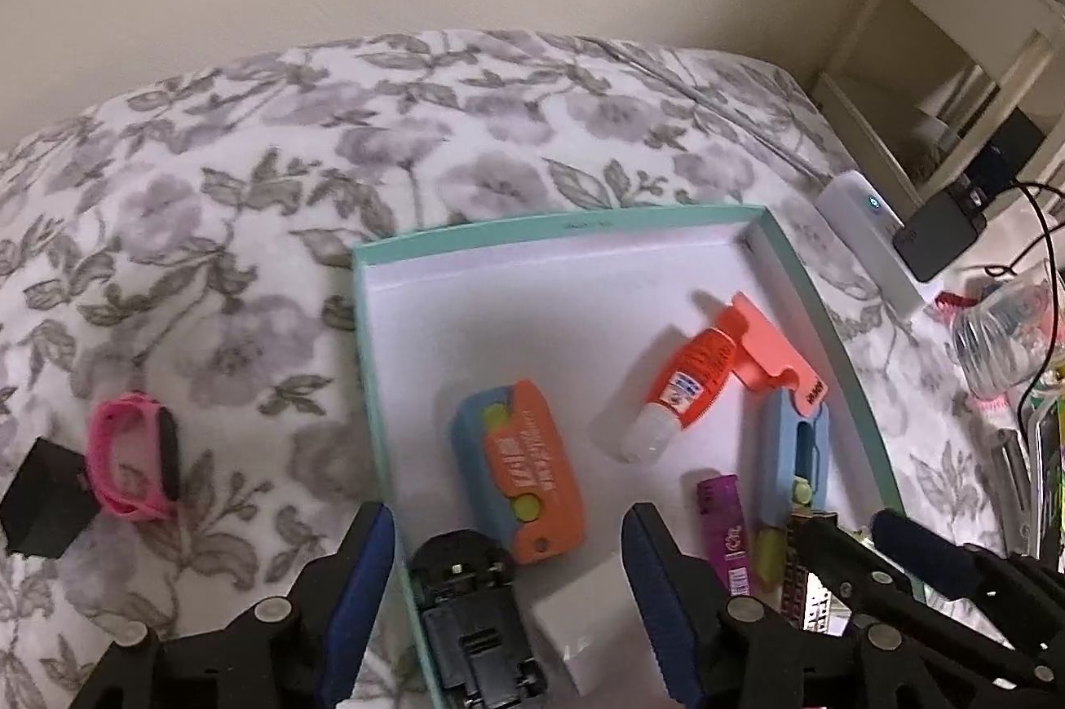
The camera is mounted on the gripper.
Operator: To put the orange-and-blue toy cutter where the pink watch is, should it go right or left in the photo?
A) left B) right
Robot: A
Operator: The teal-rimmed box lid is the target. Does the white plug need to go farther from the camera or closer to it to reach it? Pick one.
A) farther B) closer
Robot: A
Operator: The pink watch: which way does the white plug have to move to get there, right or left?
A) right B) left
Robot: B
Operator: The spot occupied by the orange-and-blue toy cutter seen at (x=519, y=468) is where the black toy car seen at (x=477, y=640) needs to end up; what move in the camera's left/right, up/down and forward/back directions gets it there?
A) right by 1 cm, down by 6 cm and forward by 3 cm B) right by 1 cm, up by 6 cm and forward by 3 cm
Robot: B
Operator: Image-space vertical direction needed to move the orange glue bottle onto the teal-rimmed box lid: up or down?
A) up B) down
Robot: A
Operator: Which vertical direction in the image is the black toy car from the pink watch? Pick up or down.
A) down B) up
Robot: A
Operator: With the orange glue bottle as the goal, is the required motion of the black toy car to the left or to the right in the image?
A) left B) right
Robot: B
